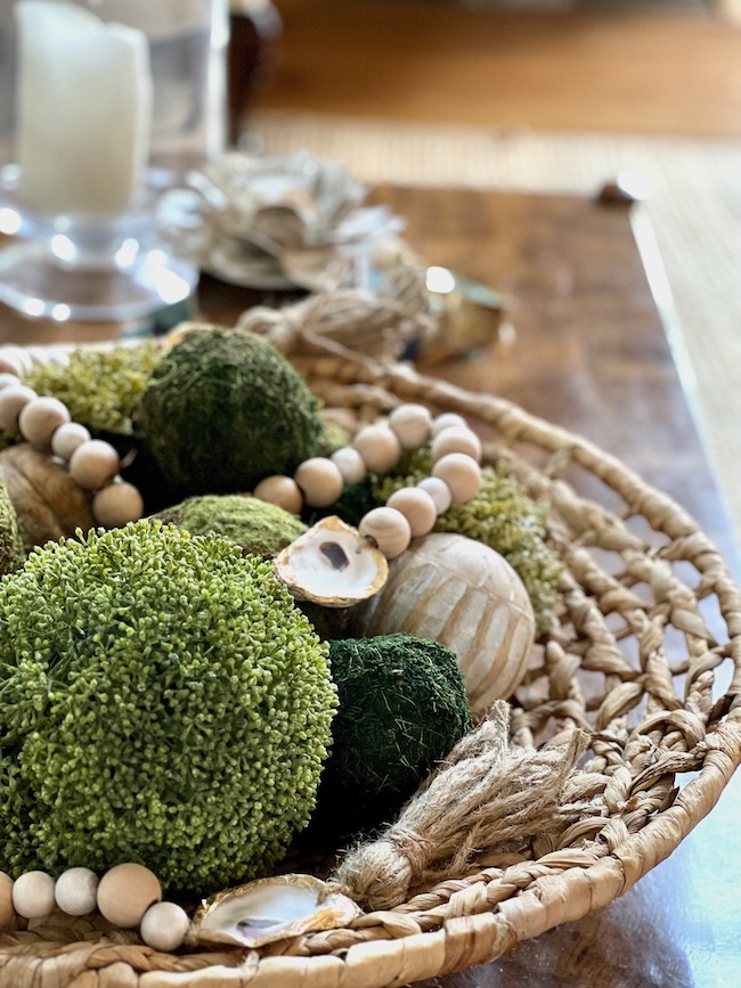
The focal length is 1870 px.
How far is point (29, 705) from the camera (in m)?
0.661
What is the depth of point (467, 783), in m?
0.699
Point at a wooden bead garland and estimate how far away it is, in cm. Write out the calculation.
Location: (382, 458)
Edges: (254, 495), (480, 456)
Size in the image = sqrt((480 - 254)^2 + (495 - 456)^2) = 229 px
Actual size: about 10.5 cm
Depth = focal length * actual size / size in the image = 1870 * 10.5 / 229 = 85.7 cm
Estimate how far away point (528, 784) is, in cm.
70.5
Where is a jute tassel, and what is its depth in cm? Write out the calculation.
Location: (463, 815)
Edges: (349, 895), (579, 731)
Size in the image = sqrt((579 - 349)^2 + (895 - 731)^2) = 282 px
Actual size: about 10.6 cm
Depth = focal length * actual size / size in the image = 1870 * 10.6 / 282 = 70.3 cm
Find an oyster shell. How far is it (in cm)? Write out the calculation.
Location: (271, 911)
Edges: (192, 924), (351, 899)
Size in the image = sqrt((351 - 192)^2 + (924 - 899)^2) = 161 px
Actual size: about 5.7 cm
Depth = focal length * actual size / size in the image = 1870 * 5.7 / 161 = 66.2 cm
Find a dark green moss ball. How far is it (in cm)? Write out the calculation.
Location: (388, 726)
Edges: (347, 833), (422, 639)
Size in the image = sqrt((422 - 347)^2 + (833 - 639)^2) = 208 px
Actual size: about 8.0 cm
Depth = focal length * actual size / size in the image = 1870 * 8.0 / 208 = 71.9 cm
